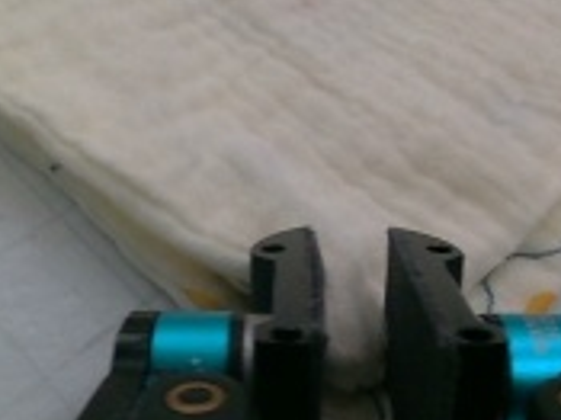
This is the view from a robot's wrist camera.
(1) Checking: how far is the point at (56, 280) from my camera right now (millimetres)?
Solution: 118 millimetres
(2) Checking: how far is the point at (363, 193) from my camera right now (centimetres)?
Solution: 11.4 centimetres
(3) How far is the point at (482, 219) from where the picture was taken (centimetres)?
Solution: 11.3 centimetres
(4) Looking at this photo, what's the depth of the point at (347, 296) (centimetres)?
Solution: 9.9 centimetres
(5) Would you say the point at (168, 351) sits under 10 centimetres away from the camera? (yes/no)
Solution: Yes
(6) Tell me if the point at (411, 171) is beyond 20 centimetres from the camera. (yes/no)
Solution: No
